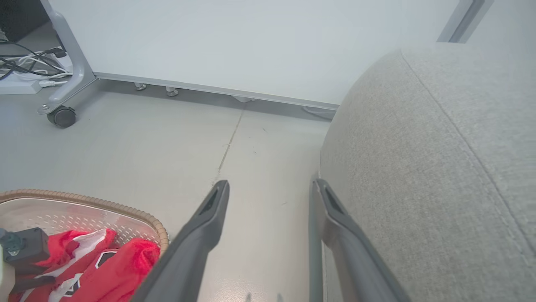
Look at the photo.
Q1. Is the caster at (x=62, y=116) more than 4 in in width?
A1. no

